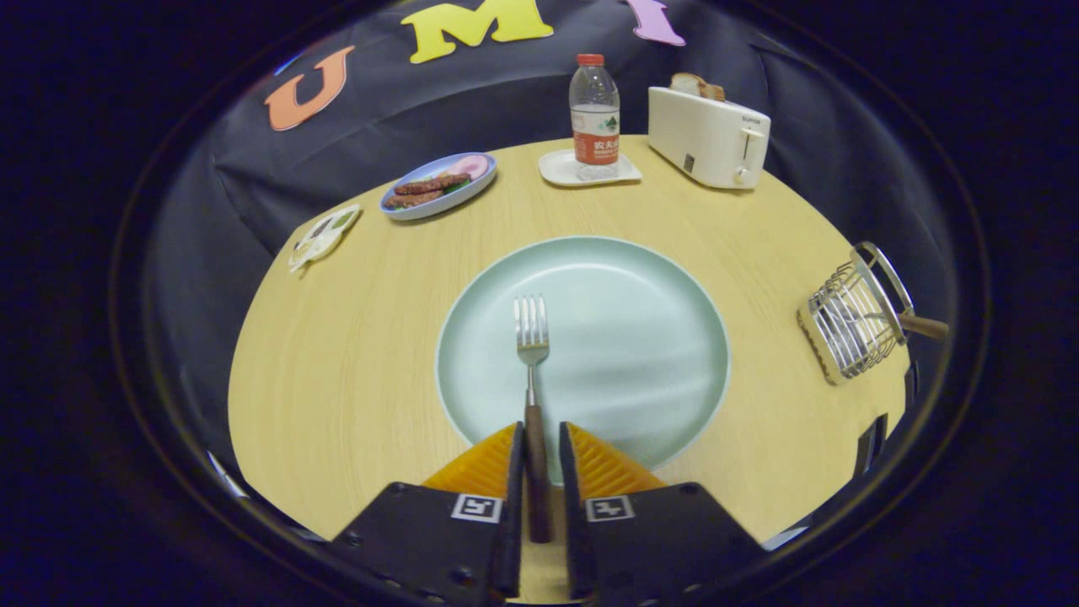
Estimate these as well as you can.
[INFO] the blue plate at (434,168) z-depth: 17.0 in
